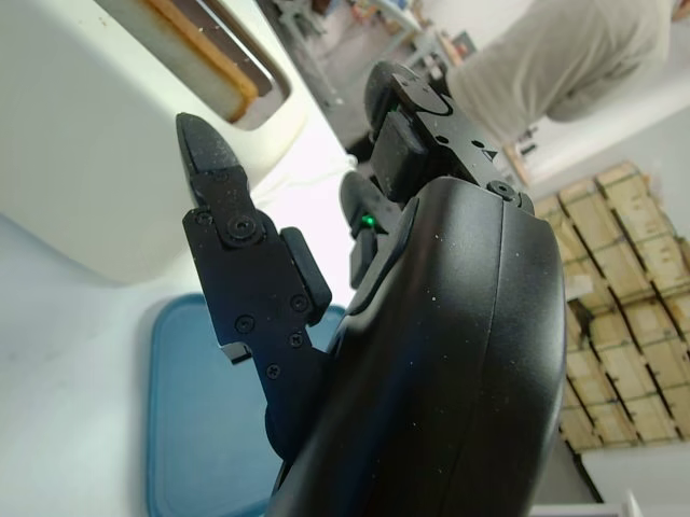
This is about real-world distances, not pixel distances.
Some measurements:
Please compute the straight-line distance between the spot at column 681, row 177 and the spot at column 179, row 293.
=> approx. 11.2 ft
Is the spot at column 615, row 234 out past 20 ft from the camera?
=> no
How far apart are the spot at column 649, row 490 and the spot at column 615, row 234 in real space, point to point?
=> approx. 6.7 ft
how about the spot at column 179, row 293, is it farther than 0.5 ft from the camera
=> yes
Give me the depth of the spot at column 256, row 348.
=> approx. 0.2 ft
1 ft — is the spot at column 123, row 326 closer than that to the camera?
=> yes
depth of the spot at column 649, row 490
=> approx. 7.8 ft
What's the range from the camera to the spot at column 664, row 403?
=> approx. 7.6 ft
